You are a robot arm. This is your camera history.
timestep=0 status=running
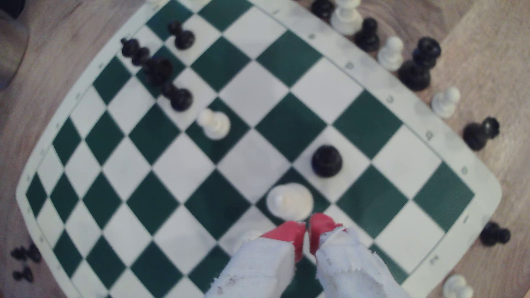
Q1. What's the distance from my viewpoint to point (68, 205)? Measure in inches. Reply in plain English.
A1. Estimated at 9.4 inches.

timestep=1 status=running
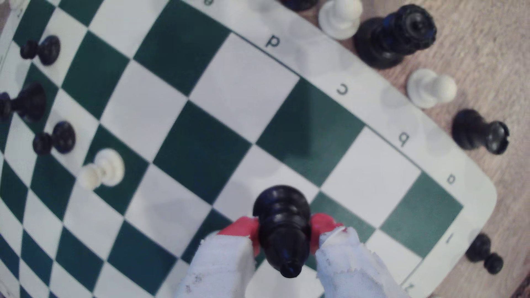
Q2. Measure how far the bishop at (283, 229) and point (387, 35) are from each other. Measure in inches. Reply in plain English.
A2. Roughly 3.0 inches in a straight line.

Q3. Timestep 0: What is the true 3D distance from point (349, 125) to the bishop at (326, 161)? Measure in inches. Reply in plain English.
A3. Close to 1.4 inches.

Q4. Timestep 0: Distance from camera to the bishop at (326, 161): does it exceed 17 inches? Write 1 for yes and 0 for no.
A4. 0

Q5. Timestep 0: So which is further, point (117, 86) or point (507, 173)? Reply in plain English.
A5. Point (117, 86) is the more distant one.

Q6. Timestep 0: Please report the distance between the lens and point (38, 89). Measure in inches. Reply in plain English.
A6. Its depth is about 10.4 inches.

